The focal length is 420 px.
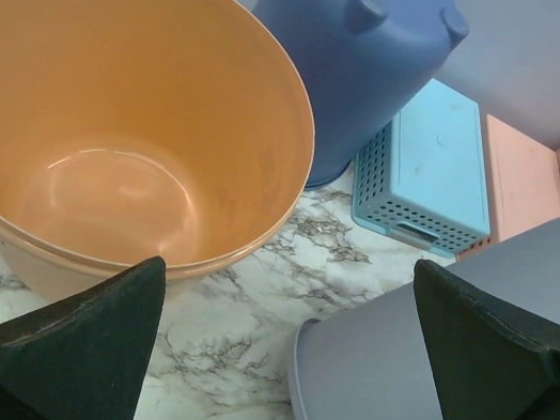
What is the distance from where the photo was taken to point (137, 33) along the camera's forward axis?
1.184 ft

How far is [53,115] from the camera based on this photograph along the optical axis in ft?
1.362

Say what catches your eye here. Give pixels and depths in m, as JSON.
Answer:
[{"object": "upright orange bucket", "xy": [123, 114], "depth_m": 0.453}]

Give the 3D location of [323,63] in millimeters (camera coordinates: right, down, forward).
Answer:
(43, -144, 412)

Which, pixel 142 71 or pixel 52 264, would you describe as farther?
pixel 142 71

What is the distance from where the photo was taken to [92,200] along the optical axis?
1.562 feet

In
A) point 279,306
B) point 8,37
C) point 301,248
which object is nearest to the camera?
point 8,37

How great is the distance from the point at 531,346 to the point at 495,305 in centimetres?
2.6

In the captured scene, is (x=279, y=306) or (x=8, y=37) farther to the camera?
(x=279, y=306)

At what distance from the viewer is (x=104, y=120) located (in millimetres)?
455

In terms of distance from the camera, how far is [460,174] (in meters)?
0.634

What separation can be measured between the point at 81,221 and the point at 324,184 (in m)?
0.322

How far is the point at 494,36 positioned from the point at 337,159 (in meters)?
0.343

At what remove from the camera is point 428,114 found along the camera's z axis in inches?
25.82

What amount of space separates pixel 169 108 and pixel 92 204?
5.50 inches

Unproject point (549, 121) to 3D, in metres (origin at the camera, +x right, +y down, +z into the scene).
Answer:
(0.515, -0.170, 0.762)

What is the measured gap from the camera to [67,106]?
1.357 ft

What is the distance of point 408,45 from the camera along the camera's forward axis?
391 mm
